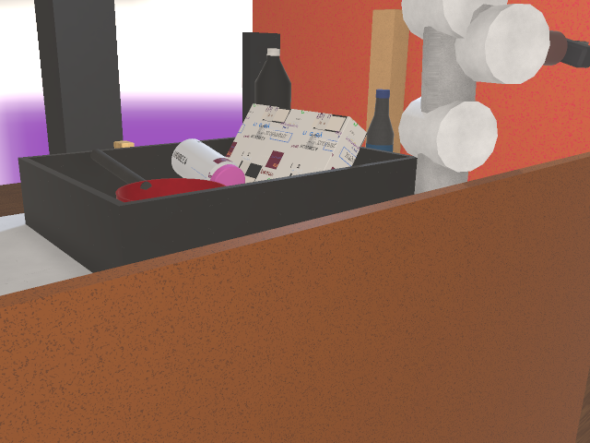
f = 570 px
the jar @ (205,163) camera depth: 99.8cm
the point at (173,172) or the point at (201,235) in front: the point at (201,235)
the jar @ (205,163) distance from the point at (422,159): 36.9cm
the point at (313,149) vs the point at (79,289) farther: the point at (313,149)
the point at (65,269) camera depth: 82.0cm
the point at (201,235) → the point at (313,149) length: 34.1cm
